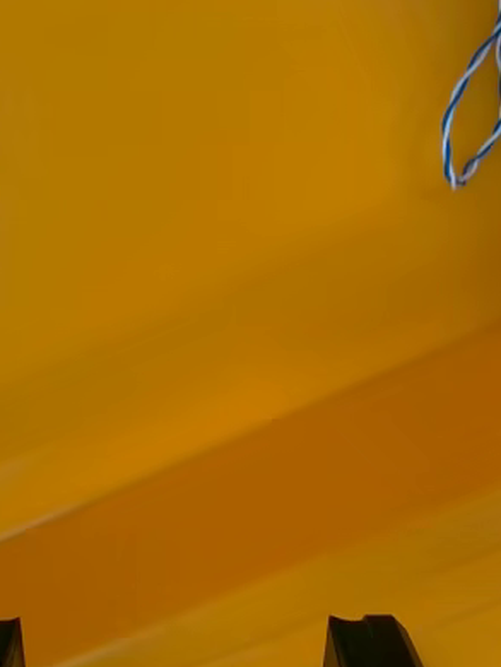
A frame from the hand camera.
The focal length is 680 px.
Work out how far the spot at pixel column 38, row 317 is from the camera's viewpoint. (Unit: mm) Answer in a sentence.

Along the camera's viewing axis, the spot at pixel column 38, row 317 is 200mm out.

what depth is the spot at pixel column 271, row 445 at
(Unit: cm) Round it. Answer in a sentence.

The spot at pixel column 271, row 445 sits 21cm from the camera.

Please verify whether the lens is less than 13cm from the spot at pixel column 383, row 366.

No

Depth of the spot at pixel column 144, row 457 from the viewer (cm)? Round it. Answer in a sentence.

The distance from the camera to the spot at pixel column 144, row 457 is 22cm.

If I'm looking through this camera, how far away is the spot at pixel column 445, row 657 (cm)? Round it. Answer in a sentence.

Looking through the camera, the spot at pixel column 445, row 657 is about 26cm away.

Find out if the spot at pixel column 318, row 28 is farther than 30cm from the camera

No

